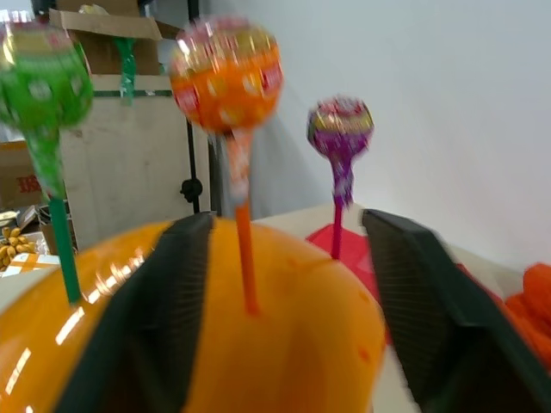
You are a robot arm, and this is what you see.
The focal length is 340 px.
> Work out how far the point at <254, 102> is from the orange stick near <243, 250>. (Unit: mm)
52
> Roughly how much farther back than the orange stick near <243, 250> is the point at <200, 201>, in mm?
924
> At what distance from the camera does the point at <413, 261> appear, in mm?
71
> closer one? the point at <201, 119> / the point at <192, 156>
point at <201, 119>
